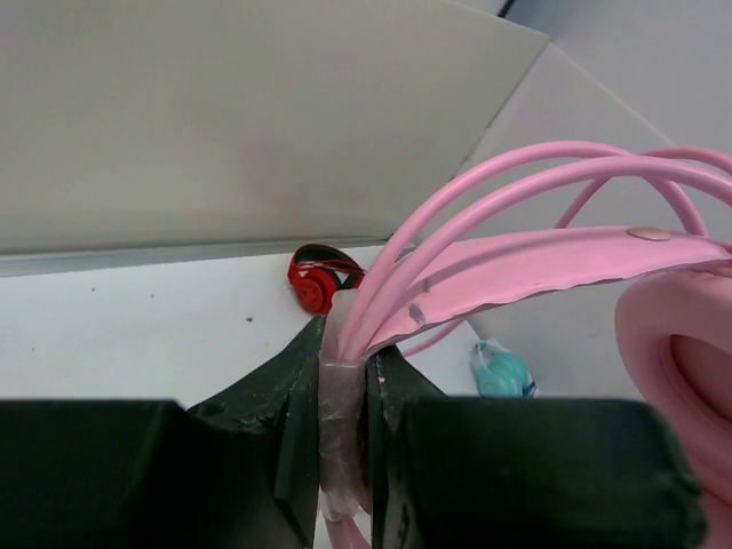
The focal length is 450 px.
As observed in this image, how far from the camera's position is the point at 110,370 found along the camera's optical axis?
620 millimetres

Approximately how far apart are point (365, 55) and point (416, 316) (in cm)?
68.3

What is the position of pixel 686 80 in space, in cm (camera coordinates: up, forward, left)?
(31.3, 70.3, -50.8)

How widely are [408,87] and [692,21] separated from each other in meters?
0.445

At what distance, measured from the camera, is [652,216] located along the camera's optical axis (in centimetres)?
75.5

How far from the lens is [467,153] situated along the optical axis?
1.042 meters

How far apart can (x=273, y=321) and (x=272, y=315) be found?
1.5 cm

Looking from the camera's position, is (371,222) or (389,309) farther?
(371,222)

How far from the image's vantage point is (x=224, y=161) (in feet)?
2.410

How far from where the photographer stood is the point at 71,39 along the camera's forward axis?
0.495 meters

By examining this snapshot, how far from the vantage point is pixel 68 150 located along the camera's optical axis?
1.948ft

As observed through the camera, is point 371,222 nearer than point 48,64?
No

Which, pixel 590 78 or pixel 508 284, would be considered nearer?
pixel 508 284

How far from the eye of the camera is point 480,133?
1002 millimetres

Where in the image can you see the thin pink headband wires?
(504, 189)

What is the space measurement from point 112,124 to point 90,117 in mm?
26

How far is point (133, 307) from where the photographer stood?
0.699 metres

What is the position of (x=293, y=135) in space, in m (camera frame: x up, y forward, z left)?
(0.241, 0.757, 0.123)
